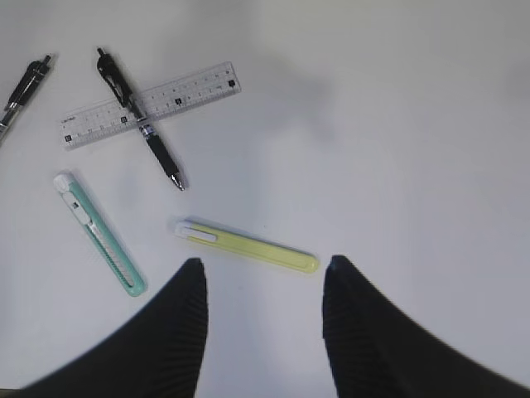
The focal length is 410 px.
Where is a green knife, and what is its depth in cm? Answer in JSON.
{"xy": [99, 235], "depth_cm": 36.4}
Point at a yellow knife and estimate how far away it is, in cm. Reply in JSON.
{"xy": [247, 246], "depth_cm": 35.4}
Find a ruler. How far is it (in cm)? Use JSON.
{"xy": [153, 104], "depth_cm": 36.3}
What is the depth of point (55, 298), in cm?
37.6
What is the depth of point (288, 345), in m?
0.36
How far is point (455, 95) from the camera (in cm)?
35.0
